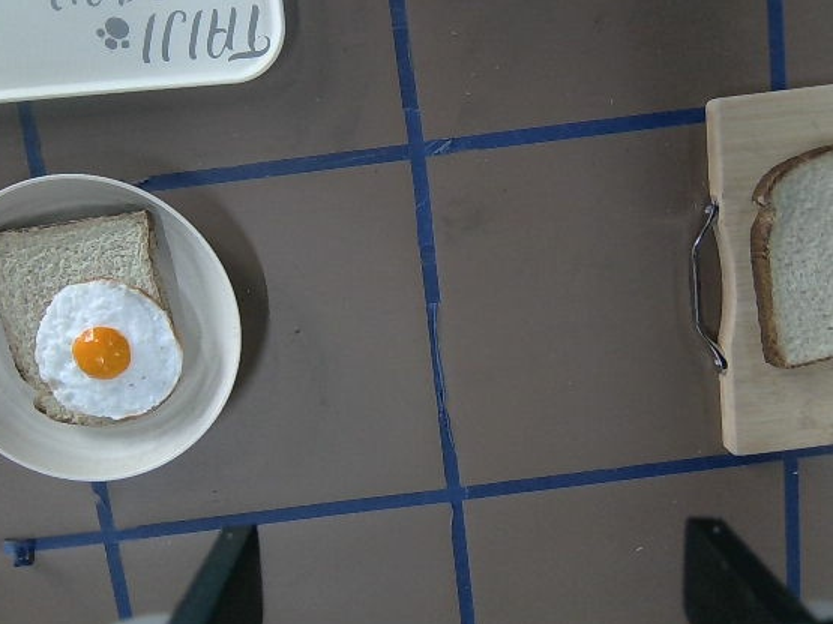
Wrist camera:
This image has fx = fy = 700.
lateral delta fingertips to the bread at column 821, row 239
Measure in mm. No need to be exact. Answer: Right: 243 millimeters.
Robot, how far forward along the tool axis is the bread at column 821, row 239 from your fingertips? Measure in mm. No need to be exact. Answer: 288 millimeters.
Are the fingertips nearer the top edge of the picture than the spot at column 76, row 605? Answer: Yes.
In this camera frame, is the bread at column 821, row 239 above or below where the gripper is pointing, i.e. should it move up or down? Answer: Up.
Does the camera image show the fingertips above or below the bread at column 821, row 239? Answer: Below.
